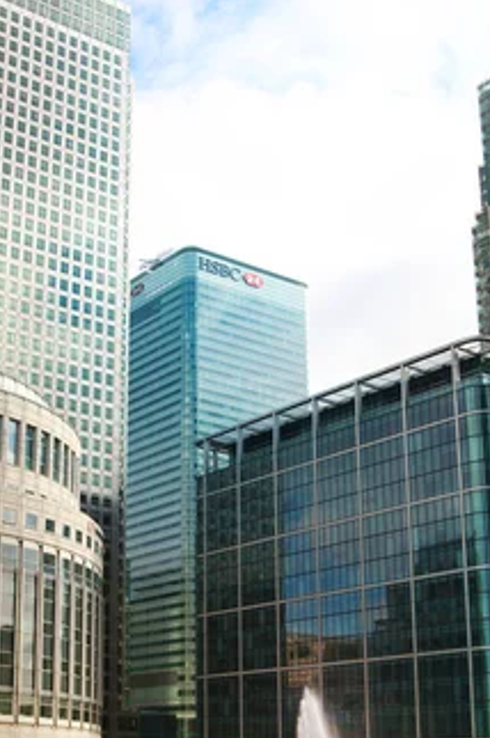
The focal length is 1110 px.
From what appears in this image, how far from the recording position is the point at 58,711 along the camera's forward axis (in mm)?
72269

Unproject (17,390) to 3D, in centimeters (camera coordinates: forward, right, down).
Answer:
(7592, -1522, 155)

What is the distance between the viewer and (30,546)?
72342 mm

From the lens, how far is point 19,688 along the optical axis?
228 feet

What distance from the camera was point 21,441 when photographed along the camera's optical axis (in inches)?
2924

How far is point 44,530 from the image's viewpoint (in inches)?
2920

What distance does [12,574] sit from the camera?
70.8 metres

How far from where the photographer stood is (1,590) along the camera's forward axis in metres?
70.1

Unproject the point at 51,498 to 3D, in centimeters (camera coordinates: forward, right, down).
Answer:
(7600, -1307, 883)

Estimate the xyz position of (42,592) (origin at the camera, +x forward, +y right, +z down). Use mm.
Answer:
(72392, -13123, 14535)

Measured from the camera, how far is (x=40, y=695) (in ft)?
232

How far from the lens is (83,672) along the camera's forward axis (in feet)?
251
